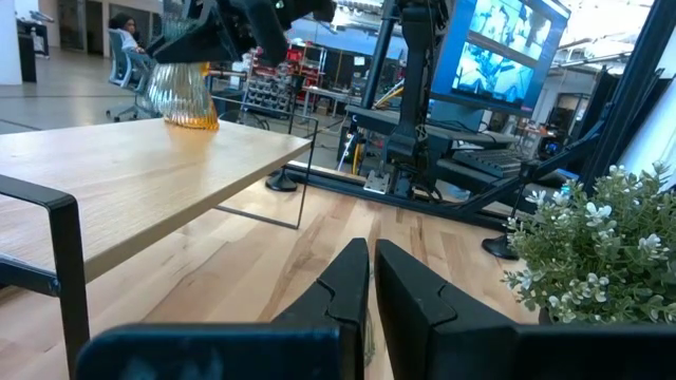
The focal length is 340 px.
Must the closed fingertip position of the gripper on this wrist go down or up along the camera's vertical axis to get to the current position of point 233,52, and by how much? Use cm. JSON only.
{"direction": "up", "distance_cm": 15.3}

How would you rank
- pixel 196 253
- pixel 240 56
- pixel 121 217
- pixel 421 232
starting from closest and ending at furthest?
pixel 121 217 → pixel 240 56 → pixel 196 253 → pixel 421 232

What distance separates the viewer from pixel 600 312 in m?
0.25

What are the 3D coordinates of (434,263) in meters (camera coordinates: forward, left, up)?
(0.544, -0.149, -0.112)

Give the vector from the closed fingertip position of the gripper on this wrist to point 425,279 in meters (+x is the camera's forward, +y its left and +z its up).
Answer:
(-0.034, -0.009, 0.000)

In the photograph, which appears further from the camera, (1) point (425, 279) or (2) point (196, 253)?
(2) point (196, 253)

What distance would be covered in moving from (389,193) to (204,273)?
0.50 m

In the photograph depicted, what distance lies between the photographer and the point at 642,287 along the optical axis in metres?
0.24

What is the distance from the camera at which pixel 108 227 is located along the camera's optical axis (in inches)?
7.46

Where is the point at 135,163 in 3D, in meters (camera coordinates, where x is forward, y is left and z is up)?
(0.286, 0.173, 0.025)

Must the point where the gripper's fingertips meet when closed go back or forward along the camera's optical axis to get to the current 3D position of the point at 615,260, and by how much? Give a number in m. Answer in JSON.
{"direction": "forward", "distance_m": 0.134}

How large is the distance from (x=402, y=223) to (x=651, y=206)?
43.3 centimetres

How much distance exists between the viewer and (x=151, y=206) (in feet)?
0.73

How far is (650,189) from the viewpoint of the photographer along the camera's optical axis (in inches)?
9.76

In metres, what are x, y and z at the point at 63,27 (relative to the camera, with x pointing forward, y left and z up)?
(3.699, 3.028, 1.806)

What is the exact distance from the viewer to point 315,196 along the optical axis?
2.283ft

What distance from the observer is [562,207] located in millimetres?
283

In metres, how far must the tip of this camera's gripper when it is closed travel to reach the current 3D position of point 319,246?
0.41

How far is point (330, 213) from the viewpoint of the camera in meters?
0.63

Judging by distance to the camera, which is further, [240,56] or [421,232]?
[421,232]

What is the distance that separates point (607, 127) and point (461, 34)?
69.5 cm

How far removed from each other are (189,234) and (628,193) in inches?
18.65

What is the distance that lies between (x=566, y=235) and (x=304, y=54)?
334.2 cm

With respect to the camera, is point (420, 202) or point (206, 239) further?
point (420, 202)

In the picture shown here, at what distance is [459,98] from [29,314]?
1.42m

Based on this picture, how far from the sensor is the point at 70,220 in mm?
145

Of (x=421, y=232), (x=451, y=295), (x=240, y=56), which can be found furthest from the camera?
(x=421, y=232)
